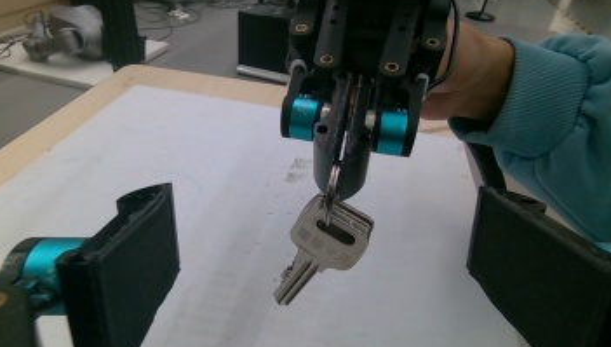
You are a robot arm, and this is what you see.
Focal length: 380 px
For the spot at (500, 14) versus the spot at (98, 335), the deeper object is the spot at (500, 14).
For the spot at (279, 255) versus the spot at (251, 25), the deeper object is the spot at (251, 25).
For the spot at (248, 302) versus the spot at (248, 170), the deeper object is the spot at (248, 170).
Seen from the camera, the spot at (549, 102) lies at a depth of 24.5 cm.
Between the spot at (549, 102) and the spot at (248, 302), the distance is 25.3 cm.
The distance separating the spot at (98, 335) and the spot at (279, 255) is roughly 28.1 cm.
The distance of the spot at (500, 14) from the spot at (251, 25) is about 219.9 cm.
